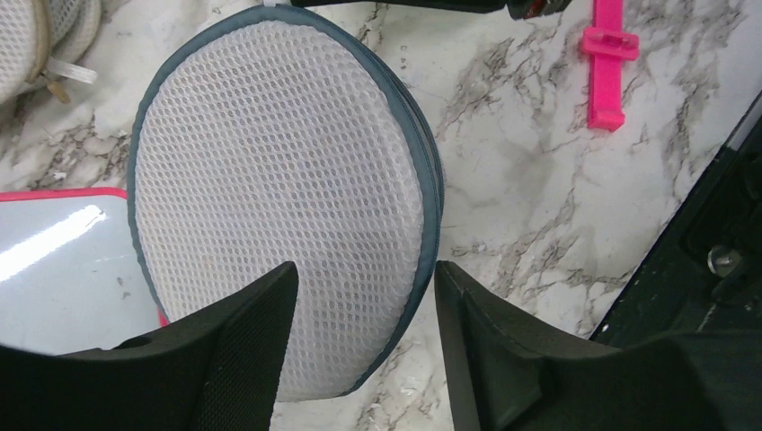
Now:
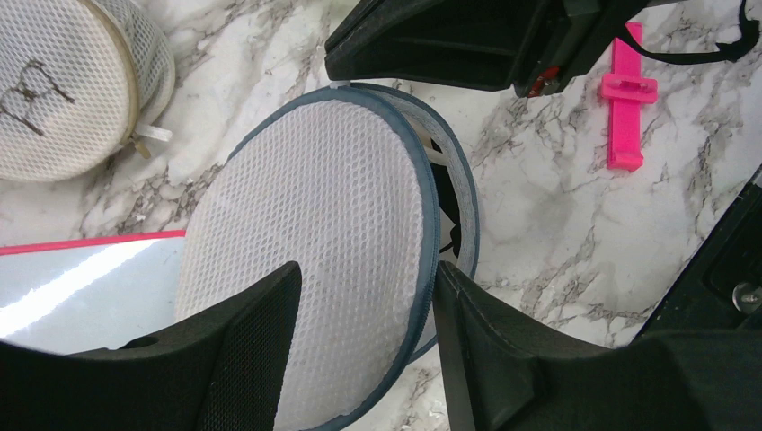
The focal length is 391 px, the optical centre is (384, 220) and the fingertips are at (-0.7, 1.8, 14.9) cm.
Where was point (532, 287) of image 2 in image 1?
[510, 252]
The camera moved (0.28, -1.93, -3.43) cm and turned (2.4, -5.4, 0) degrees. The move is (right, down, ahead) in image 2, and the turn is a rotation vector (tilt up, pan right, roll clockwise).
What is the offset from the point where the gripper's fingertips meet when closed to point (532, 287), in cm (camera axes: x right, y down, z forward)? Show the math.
In image 1: (510, 252)
Lens distortion: small
Corrected for the turn = (510, 252) rotated by (-2.4, 5.4, 0) degrees = (553, 270)
Shift in x = 553 − 532 = 21 px
Pixels from centre = 553 − 384 = 169 px
Depth = (focal length × move right − pixels from centre × move ahead) / shift = (391 × 0.28 − 169 × (-3.43)) / 21 = (109.48 − (-579.67)) / 21 = 689.15 / 21 = 32.8 cm
Right of the camera = (x − centre x) × depth / focal length = (532 − 384) × 32.8 / 391 = 12.4 cm
Down from the camera = (y − centre y) × depth / focal length = (287 − 220) × 32.8 / 391 = 5.6 cm
Offset = (right, down, depth) − fingertips = (12.4, 5.6, 32.8) − (-0.7, 1.8, 14.9) = (13.1, 3.8, 17.9) cm
Between the fingers? no
